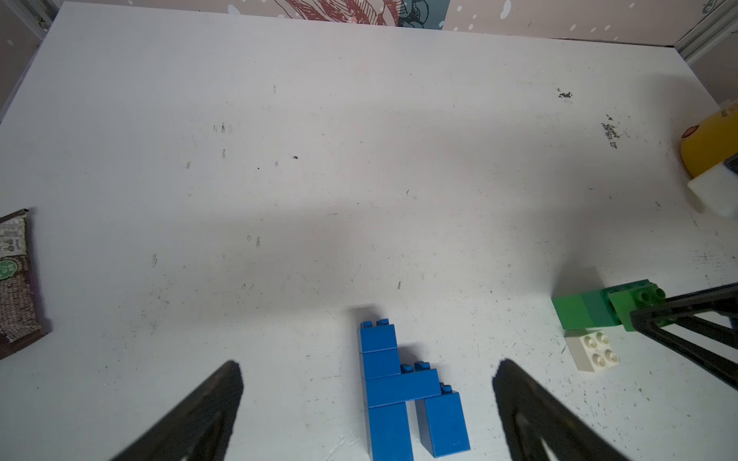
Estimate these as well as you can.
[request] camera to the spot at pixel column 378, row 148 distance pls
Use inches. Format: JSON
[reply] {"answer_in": 13.7}
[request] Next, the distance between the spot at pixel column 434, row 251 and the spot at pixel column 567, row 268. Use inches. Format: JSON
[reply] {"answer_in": 6.7}
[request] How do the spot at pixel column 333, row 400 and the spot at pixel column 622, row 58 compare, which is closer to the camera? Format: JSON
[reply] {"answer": "spot at pixel column 333, row 400"}
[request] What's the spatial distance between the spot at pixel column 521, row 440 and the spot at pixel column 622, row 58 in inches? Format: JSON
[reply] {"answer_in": 28.6}
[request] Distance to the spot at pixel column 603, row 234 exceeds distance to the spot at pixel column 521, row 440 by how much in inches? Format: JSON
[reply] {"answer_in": 10.3}
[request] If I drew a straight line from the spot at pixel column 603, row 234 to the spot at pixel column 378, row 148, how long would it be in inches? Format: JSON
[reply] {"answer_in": 12.6}
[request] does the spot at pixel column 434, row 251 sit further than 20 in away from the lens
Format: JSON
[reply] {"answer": false}
